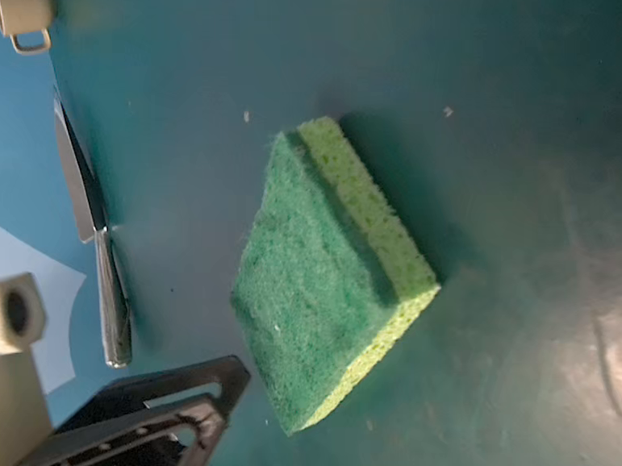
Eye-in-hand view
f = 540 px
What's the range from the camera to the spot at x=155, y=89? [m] 0.355
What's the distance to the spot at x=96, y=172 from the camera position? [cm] 56.9
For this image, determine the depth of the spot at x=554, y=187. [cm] 13.0
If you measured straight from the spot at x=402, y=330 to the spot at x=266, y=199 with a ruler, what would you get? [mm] 70
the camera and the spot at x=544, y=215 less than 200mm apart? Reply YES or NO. YES
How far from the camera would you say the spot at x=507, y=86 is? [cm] 13.5
